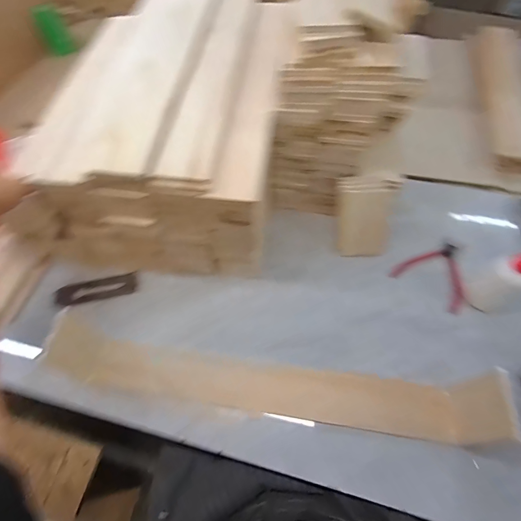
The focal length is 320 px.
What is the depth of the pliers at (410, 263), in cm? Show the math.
Opposite edges: (391, 269), (460, 310)
Real span across the line of sight ≈ 14.9 cm
Span in the image = √((460 − 391)² + (310 − 269)²) = 80 px
Depth = focal length × real span / span in the image = 320 × 14.9 / 80 = 59.6 cm
